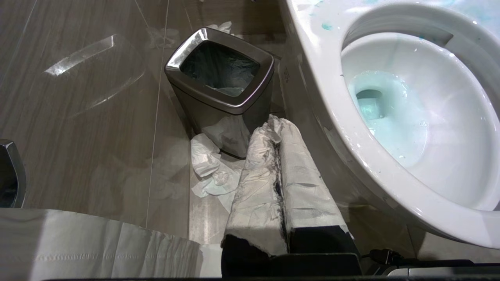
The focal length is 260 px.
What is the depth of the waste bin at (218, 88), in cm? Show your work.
Real size ≈ 29.3 cm
Edges: (194, 130), (245, 41)
Apparent size = √((245 − 194)² + (130 − 41)²) = 103 px
Distance = focal length × real size / apparent size = 260 × 29.3 / 103 = 74.0 cm
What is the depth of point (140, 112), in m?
0.451
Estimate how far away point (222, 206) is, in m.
0.715
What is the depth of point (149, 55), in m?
0.532
